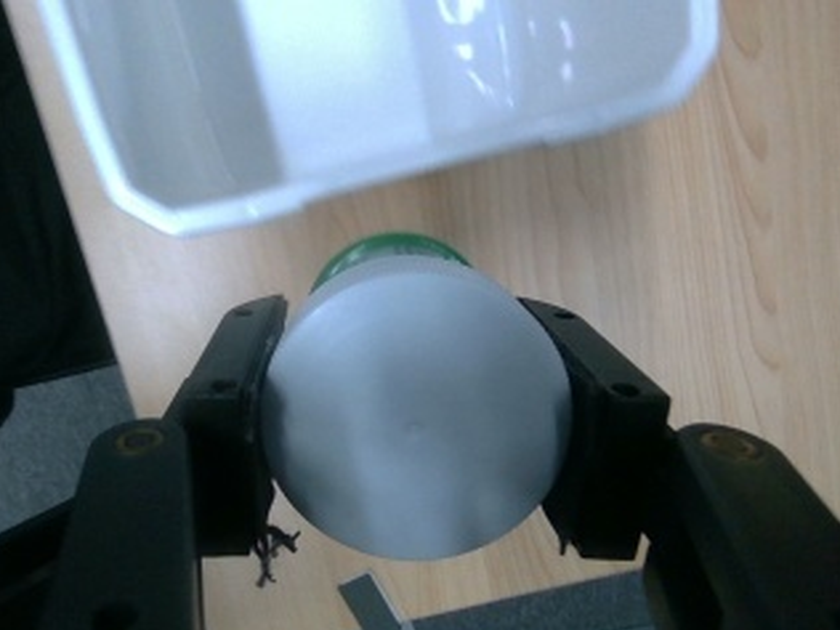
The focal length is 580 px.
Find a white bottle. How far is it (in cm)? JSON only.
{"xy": [416, 426], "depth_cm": 8.1}
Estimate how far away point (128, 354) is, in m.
0.300
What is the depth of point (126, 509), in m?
0.061
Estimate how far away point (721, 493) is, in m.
0.063
